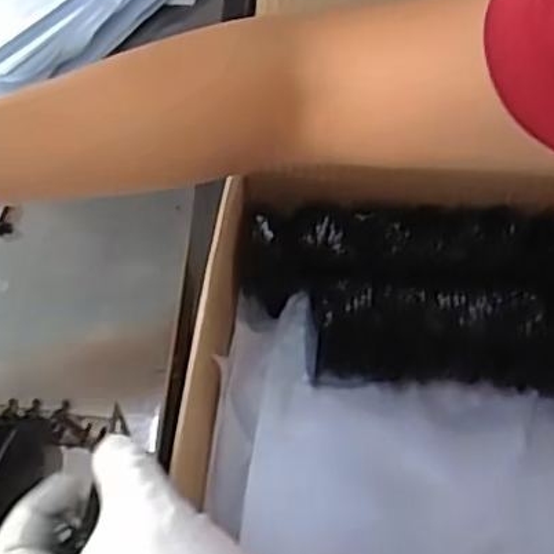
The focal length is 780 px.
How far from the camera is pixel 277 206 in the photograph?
1.702 ft

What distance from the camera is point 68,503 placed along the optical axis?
0.318m

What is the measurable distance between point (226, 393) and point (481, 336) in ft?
0.506

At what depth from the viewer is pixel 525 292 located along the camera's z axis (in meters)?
0.477

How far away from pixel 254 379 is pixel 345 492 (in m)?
0.086

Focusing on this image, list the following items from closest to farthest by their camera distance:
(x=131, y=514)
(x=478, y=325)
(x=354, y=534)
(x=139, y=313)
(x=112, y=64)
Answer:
(x=131, y=514)
(x=112, y=64)
(x=354, y=534)
(x=478, y=325)
(x=139, y=313)

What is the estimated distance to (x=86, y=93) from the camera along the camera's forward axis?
14.41 inches

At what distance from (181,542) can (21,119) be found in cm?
21.2

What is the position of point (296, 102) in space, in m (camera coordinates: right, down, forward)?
(0.010, -0.084, 0.370)

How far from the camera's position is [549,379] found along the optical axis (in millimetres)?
465

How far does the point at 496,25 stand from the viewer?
0.290 m

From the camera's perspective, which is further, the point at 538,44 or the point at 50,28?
the point at 50,28

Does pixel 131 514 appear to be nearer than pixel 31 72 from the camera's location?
Yes

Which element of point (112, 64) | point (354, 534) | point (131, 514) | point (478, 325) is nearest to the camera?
point (131, 514)

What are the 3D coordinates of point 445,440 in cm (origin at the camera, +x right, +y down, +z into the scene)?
(9.5, 9.1, 45.2)

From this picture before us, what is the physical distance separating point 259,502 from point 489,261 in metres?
0.203

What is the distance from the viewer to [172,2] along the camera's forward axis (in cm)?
68.4

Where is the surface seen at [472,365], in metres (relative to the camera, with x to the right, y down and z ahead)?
(0.114, 0.051, 0.467)

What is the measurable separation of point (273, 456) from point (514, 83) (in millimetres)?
250

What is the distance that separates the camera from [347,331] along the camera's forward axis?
469mm

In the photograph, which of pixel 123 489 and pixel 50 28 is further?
pixel 50 28

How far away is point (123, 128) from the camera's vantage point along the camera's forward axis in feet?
1.225

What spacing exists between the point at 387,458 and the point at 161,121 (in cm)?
22.2
